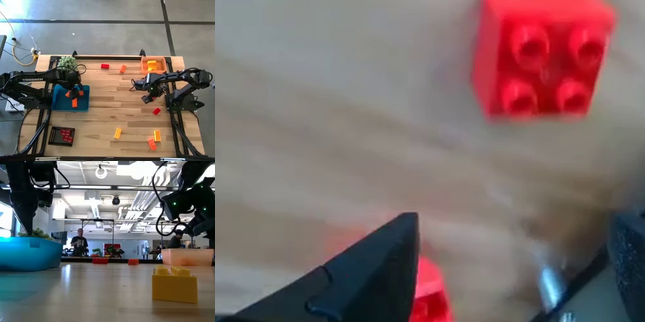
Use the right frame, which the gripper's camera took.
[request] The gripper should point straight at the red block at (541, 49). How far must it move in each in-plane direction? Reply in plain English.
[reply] Go 0.6 centimeters right and 4.3 centimeters up.
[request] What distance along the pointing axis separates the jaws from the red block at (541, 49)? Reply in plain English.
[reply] About 2.1 centimeters along the axis.
